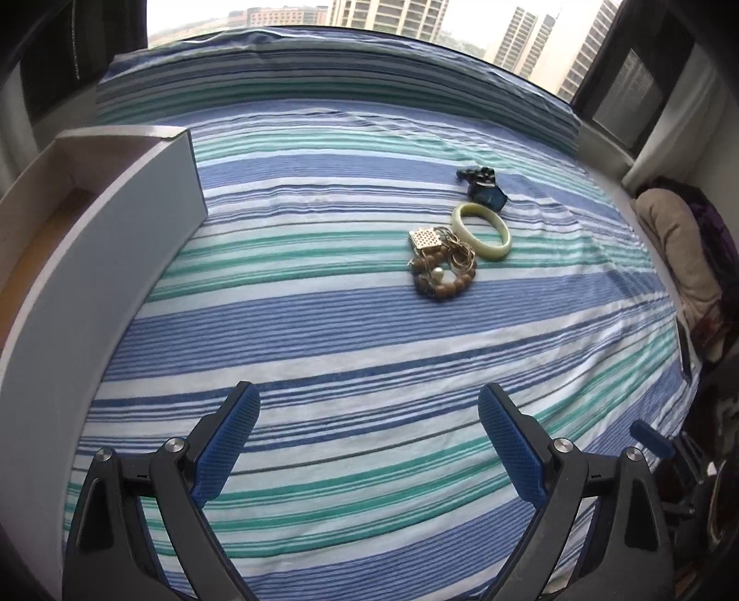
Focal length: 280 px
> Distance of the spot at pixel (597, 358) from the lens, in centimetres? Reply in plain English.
The depth at the spot at pixel (597, 358) is 24.8 cm.
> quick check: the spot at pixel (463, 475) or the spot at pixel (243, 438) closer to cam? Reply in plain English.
Looking at the spot at pixel (463, 475) and the spot at pixel (243, 438), what sits nearer the lens is the spot at pixel (243, 438).
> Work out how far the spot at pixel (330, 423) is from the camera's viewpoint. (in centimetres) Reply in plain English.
The z-distance from the camera to the spot at pixel (330, 423) is 18.0 cm.
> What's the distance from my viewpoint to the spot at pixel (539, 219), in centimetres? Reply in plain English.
The camera's distance to the spot at pixel (539, 219) comes out to 34.8 cm.
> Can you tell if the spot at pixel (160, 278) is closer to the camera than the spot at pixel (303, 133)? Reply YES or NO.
YES
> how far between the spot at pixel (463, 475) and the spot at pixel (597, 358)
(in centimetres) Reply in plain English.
The spot at pixel (463, 475) and the spot at pixel (597, 358) are 22.1 cm apart.
